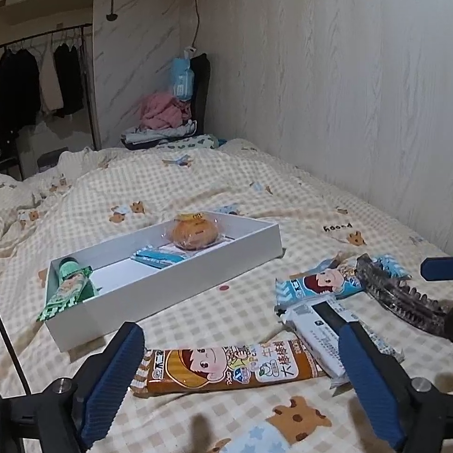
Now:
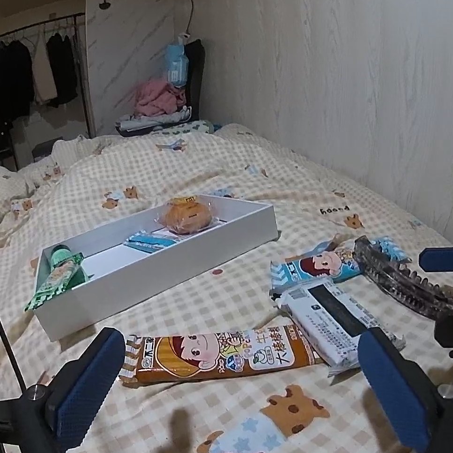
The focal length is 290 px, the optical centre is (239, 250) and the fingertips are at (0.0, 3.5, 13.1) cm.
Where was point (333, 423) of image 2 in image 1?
[335, 432]
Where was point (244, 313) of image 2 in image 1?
[250, 328]
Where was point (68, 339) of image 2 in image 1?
[77, 350]
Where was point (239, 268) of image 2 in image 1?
[245, 284]
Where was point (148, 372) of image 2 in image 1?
[158, 383]
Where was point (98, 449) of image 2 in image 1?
out of view
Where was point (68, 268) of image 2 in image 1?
[78, 280]
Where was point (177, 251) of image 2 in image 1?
[185, 267]
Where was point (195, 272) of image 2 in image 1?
[202, 288]
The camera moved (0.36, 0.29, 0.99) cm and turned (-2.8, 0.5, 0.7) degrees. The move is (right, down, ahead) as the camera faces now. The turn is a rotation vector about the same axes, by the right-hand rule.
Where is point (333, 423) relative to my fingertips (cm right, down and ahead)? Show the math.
Match in image 1: (335, 432)
Lens distortion: too large to triangulate
Depth ≈ 12.0 cm
Right of the camera ≈ 4.7 cm
Down from the camera ≈ 8.7 cm
From the fingertips = (right, down, depth) − fingertips = (4.7, 8.7, 12.0) − (0.0, 3.5, 13.1) = (4.7, 5.2, -1.1) cm
Between the fingers? no
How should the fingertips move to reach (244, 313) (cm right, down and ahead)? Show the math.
Match in image 1: (250, 328)
Lens distortion: small
Corrected for the turn = (250, 328) rotated by (2.8, -0.5, -0.7) degrees = (248, 313)
Parallax in x = 248 − 244 = 4 px, too small to triangulate
Depth ≈ 21.7 cm
Right of the camera = (x − centre x) × depth / focal length = (244 − 239) × 21.7 / 290 = 0.4 cm
Down from the camera = (y − centre y) × depth / focal length = (313 − 250) × 21.7 / 290 = 4.7 cm
From the fingertips = (right, down, depth) − fingertips = (0.4, 4.7, 21.7) − (0.0, 3.5, 13.1) = (0.4, 1.2, 8.6) cm
Between the fingers? no
